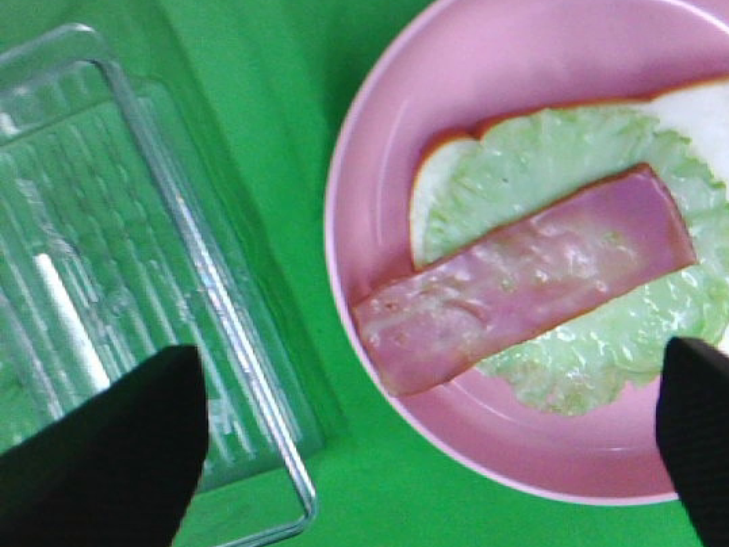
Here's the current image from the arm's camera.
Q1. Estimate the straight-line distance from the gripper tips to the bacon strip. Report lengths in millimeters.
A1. About 132 millimetres

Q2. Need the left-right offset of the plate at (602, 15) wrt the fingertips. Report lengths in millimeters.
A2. Right: 65 millimetres

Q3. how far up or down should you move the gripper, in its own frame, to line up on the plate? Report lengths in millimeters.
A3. Up: 53 millimetres

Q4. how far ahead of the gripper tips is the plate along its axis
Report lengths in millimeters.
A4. About 153 millimetres

